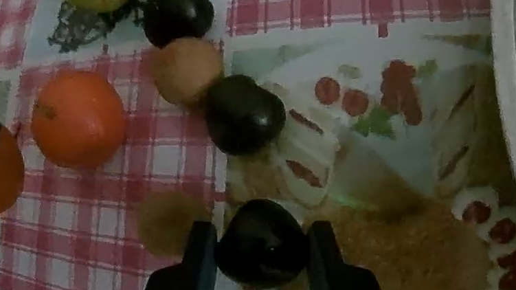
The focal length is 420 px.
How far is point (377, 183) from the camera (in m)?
0.13
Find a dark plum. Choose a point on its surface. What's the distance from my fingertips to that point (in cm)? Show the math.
Where the fingertips would meet: pixel (259, 242), depth ≈ 12.9 cm
Dark plum: pixel (262, 243), depth ≈ 11.5 cm
Ahead = object depth - fingertip depth = 11.5 - 12.9 = -1.4 cm
Right of the fingertips ≈ 0.1 cm
Down from the fingertips ≈ -0.4 cm
Straight-line distance = √(ahead² + right² + down²) = √((-1.4)² + 0.1² + (-0.4)²) = 1.5 cm
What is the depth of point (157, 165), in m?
0.16
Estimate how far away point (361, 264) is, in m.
0.13
